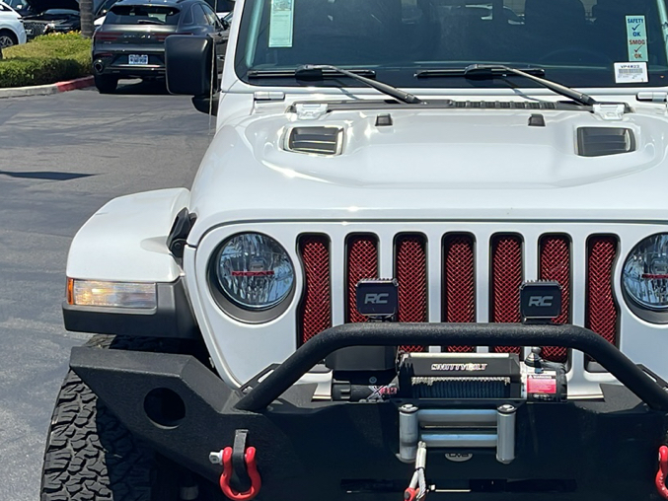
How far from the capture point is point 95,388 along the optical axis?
3.42 metres

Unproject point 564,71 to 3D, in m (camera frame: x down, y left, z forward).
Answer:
(-0.61, -0.78, 4.70)

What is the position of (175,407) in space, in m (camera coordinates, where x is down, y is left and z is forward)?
(0.38, 0.38, 3.41)

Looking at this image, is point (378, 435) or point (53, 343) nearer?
point (378, 435)

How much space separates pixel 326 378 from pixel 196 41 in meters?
2.08

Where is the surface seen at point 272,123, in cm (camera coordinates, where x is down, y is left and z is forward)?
(-38, 18, 429)

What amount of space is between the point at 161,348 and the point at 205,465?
0.45 metres

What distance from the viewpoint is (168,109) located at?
20.8 m

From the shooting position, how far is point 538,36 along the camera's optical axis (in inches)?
188

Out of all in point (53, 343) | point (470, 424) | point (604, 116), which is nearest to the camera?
point (470, 424)

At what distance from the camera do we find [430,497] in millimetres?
3376

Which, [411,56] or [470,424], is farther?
[411,56]

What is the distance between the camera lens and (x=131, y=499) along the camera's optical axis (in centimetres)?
362

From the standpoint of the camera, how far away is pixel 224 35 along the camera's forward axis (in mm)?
5454

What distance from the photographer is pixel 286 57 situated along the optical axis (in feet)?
15.9

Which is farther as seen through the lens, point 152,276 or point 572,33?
point 572,33

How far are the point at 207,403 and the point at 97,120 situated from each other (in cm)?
1625

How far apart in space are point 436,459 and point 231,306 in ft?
2.16

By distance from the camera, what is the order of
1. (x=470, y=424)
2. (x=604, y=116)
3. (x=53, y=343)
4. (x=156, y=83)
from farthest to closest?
1. (x=156, y=83)
2. (x=53, y=343)
3. (x=604, y=116)
4. (x=470, y=424)

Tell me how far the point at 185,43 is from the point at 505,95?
47.0 inches

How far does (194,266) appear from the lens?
3486 mm

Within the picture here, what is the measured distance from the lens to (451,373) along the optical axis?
3189mm

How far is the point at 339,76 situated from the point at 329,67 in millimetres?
70
